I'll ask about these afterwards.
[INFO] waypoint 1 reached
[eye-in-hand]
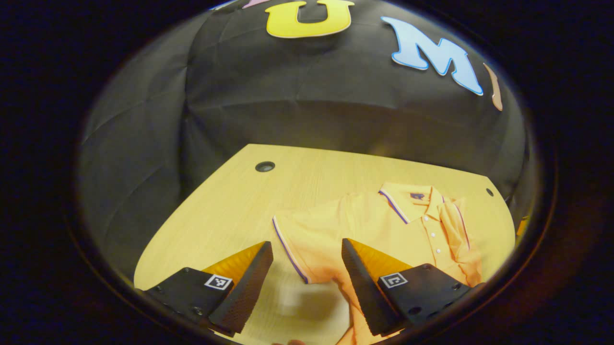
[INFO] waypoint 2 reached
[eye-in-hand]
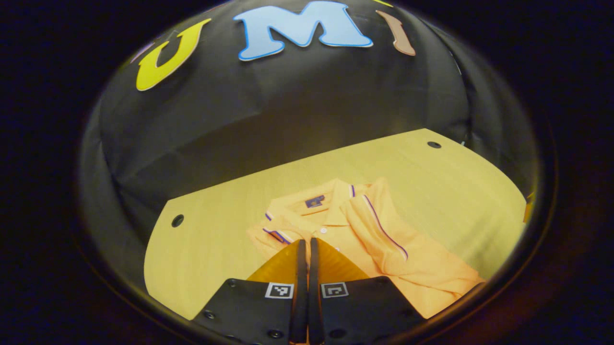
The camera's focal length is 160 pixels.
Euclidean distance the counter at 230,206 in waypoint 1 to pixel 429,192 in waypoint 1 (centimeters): 48.8
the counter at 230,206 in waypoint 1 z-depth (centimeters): 29.8
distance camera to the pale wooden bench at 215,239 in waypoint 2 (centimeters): 26.2
